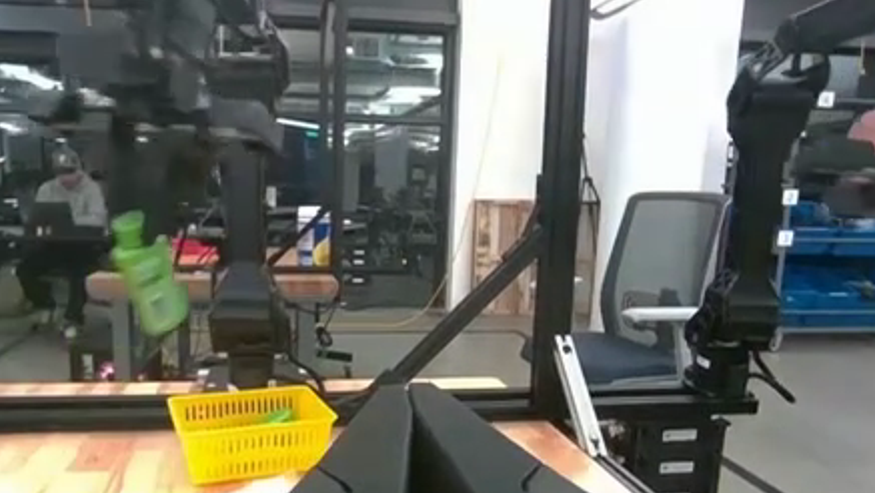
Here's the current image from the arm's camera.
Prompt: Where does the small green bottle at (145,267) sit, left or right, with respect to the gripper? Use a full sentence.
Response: Aligning the TCP with the small green bottle at (145,267) requires a shift to the left.

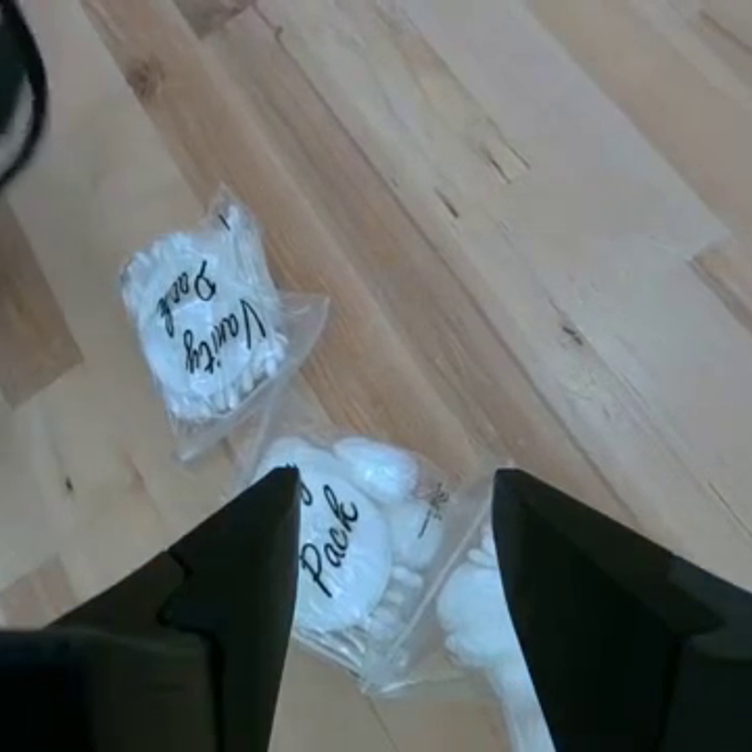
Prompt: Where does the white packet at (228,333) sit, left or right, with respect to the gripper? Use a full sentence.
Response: Aligning the TCP with the white packet at (228,333) requires a shift to the left.

